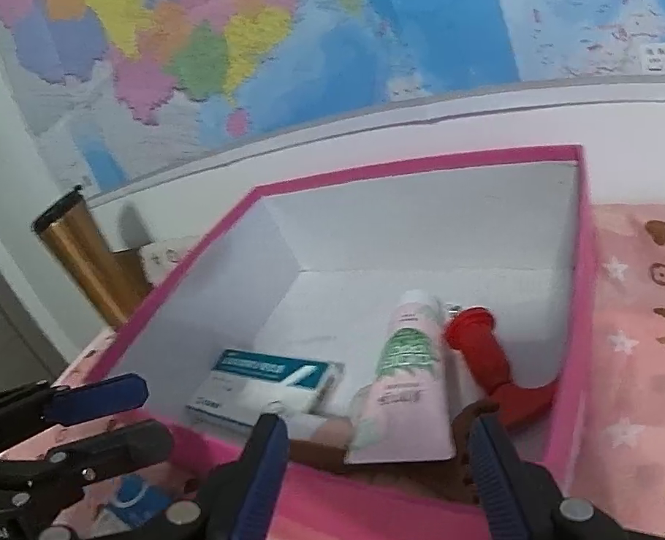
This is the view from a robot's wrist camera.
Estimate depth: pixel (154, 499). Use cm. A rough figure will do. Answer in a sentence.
Its depth is about 27 centimeters.
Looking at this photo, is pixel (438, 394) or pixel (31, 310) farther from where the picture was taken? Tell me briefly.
pixel (31, 310)
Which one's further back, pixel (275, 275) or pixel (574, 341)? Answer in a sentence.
Pixel (275, 275), it's more distant.
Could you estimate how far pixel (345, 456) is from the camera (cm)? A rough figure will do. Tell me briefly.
Close to 23 centimeters.
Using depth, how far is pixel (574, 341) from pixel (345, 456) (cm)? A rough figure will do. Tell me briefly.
Estimated: 14 centimeters.
